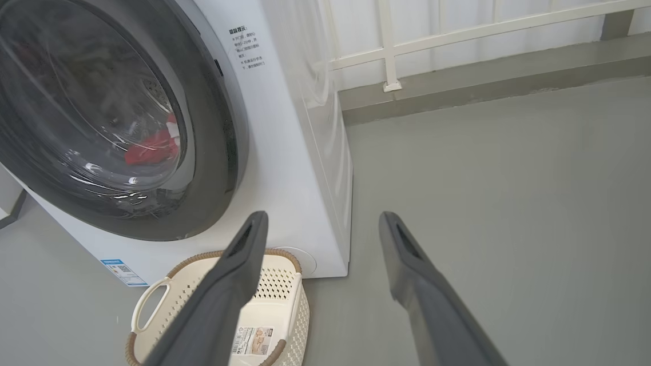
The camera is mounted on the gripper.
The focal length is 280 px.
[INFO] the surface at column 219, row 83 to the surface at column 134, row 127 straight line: 32.1 cm.
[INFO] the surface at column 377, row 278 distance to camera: 58.6 cm.
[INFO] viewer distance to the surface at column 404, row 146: 95.3 cm.
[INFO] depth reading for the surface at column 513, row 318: 46.2 cm.
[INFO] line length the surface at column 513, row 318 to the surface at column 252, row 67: 54.8 cm.
